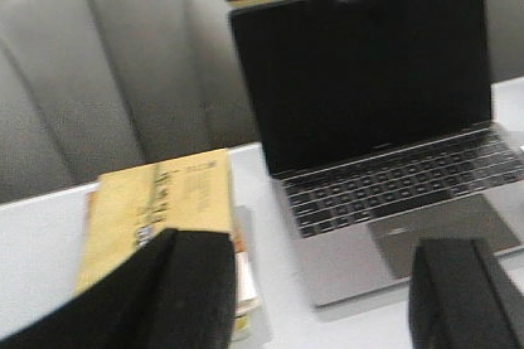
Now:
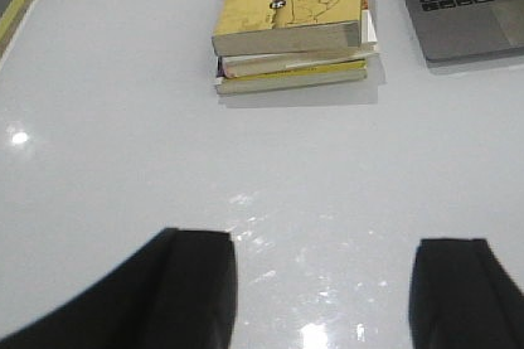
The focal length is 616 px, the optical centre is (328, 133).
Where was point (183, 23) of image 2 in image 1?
[37, 276]
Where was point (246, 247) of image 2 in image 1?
out of view
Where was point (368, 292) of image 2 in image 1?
out of view
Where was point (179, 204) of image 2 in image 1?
out of view
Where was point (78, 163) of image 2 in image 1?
out of view
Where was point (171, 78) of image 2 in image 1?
out of view
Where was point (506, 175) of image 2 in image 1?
out of view
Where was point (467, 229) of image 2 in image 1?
out of view
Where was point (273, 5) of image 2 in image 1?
hidden
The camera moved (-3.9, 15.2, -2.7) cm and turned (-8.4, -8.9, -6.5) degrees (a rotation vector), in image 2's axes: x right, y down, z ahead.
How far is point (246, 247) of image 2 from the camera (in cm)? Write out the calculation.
Same point in image 1: out of view, so can't triangulate
Estimated depth ≈ 47.7 cm
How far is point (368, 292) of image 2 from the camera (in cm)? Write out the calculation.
Same point in image 1: out of view, so can't triangulate
Estimated depth ≈ 43.3 cm
